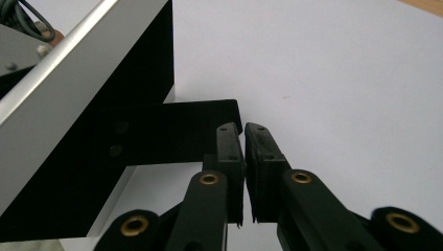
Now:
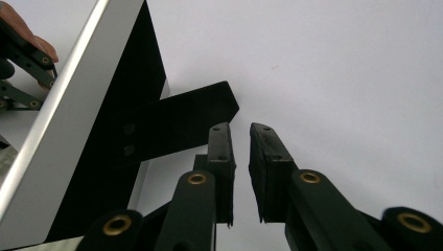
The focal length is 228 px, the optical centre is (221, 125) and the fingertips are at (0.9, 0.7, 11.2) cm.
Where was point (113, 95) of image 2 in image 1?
[111, 88]
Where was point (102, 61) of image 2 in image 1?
[109, 46]
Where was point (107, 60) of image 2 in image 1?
[114, 47]
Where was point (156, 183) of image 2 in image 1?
[138, 192]
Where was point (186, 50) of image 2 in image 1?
[200, 62]
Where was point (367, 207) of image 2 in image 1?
out of view
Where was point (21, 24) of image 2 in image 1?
out of view
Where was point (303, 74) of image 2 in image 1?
[314, 110]
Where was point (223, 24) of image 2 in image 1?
[242, 44]
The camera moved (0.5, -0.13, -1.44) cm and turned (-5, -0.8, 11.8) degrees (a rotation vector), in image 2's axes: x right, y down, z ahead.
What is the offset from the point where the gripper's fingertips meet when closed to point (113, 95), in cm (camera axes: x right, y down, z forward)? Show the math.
Match in image 1: (111, 88)
Lens distortion: small
With the camera's turn undone = (111, 88) rotated by (5, 0.8, -11.8) degrees = (106, 91)
Shift in x = 106 - 113 = -7 px, too small to triangulate
Estimated depth ≈ 15.1 cm
Right of the camera = (x - centre x) · depth / focal length = (113 - 221) · 15.1 / 228 = -7.2 cm
Down from the camera = (y - centre y) · depth / focal length = (95 - 125) · 15.1 / 228 = -2.0 cm
Offset = (right, down, depth) - fingertips = (-7.2, -2.0, 15.1) - (0.9, 0.7, 11.2) = (-8.1, -2.7, 3.9) cm
If I closed now, would that point be between the fingertips? no
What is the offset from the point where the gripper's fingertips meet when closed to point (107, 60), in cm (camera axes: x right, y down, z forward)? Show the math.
Match in image 1: (114, 47)
Lens distortion: small
With the camera's turn undone = (114, 47) rotated by (5, 0.8, -11.8) degrees = (99, 49)
Shift in y = 49 - 60 = -11 px
Pixels from centre = 49 - 125 = -76 px
Depth = (focal length · move down - pixels from centre · move ahead) / shift = (228 · (-0.13) - (-76) · (-1.44)) / (-11) = (-29.64 - 109.44) / (-11) = -139.08 / (-11) = 12.6 cm
Right of the camera = (x - centre x) · depth / focal length = (107 - 221) · 12.6 / 228 = -6.3 cm
Down from the camera = (y - centre y) · depth / focal length = (60 - 125) · 12.6 / 228 = -3.6 cm
Offset = (right, down, depth) - fingertips = (-6.3, -3.6, 12.6) - (0.9, 0.7, 11.2) = (-7.2, -4.3, 1.4) cm
If I closed now, would that point be between the fingertips? no
